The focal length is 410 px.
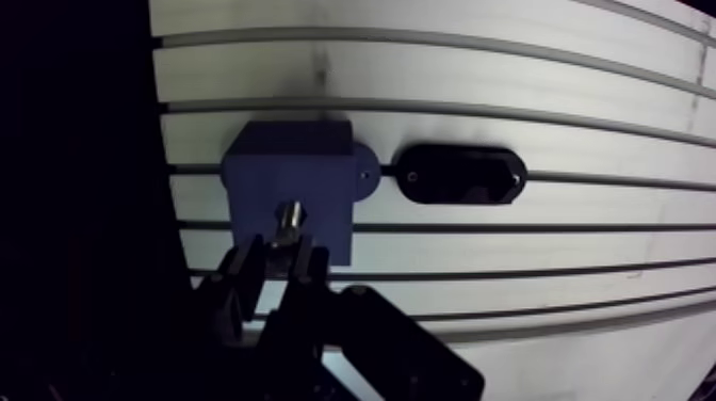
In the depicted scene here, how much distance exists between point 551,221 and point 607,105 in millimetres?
114

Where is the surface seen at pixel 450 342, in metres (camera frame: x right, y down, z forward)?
(0.096, 0.131, 0.386)

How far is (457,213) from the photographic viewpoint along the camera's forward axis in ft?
1.07

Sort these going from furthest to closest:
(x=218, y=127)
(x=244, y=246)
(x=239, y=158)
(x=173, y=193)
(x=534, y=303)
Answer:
(x=534, y=303)
(x=173, y=193)
(x=218, y=127)
(x=239, y=158)
(x=244, y=246)

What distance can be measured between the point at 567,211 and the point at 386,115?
0.608 feet

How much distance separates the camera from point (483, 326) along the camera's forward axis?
0.39m

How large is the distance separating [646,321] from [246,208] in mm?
476

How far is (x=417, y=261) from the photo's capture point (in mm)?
346

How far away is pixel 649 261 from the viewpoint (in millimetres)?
363

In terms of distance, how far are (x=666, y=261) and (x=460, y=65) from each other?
34.6 cm

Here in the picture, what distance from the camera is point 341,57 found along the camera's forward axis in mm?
264

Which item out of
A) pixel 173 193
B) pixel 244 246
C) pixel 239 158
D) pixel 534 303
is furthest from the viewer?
pixel 534 303

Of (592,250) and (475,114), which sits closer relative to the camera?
(475,114)

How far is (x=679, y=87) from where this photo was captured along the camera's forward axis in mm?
275

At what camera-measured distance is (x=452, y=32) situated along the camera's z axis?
0.842 feet

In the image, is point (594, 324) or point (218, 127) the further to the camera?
point (594, 324)

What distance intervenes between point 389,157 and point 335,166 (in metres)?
0.08

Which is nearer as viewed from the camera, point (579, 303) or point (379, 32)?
point (379, 32)

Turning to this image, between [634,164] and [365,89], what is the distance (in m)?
0.25

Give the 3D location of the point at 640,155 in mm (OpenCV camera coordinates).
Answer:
(262, -51, 302)

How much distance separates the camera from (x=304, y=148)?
0.23 meters

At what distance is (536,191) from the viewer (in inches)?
12.50

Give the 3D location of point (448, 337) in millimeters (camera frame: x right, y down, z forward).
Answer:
(95, 126, 389)
